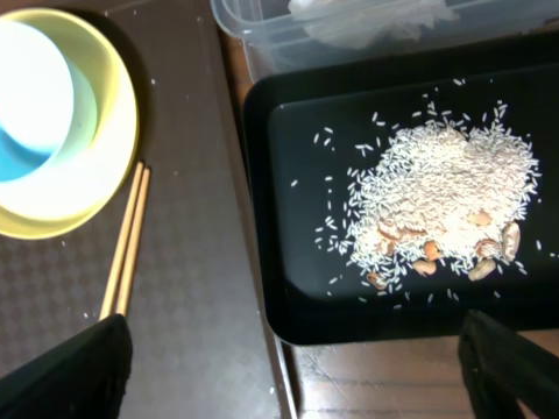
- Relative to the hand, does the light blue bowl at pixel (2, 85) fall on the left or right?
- Left, that's it.
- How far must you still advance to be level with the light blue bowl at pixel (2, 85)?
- Something like 255 mm.
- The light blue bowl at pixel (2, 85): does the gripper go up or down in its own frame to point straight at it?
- It's up in the gripper's frame.
